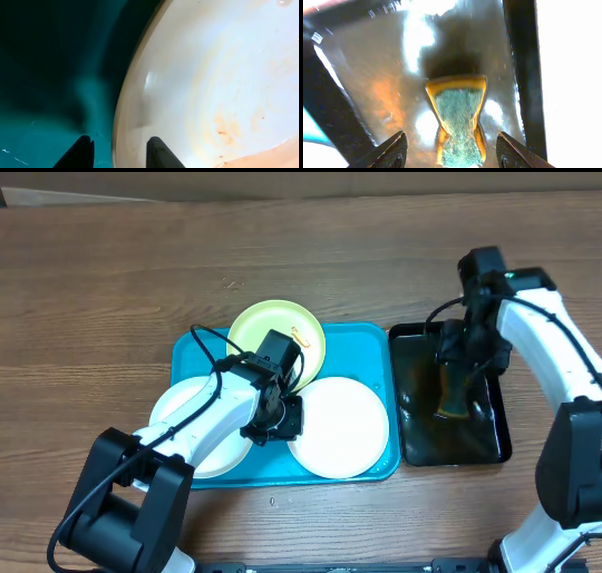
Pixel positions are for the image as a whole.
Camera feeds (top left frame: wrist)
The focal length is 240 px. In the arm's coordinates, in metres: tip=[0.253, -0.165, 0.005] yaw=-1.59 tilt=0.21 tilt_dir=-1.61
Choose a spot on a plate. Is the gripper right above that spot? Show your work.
Plate: pixel (251, 41)
Going straight down, the gripper lands at: (115, 134)
Offset right in the image ≈ 0.054 m
Offset up in the image ≈ 0.039 m
Image right, in the arm's axes = (cos(yaw), sin(yaw)) = (cos(-1.59), sin(-1.59)) = (-0.019, -1.000)
Image up, in the arm's axes = (-sin(yaw), cos(yaw)) = (1.000, -0.019)
Move = offset right × image right + offset up × image up = 0.054 × (-0.019, -1.000) + 0.039 × (1.000, -0.019) = (0.038, -0.055) m
Target = tip + move = (0.253, -0.165) + (0.038, -0.055) = (0.291, -0.220) m
Distance to move = √(0.038² + (-0.055)²) = 0.067 m
Lined up (within 0.02 m)? 0.067 ≥ 0.02, so no
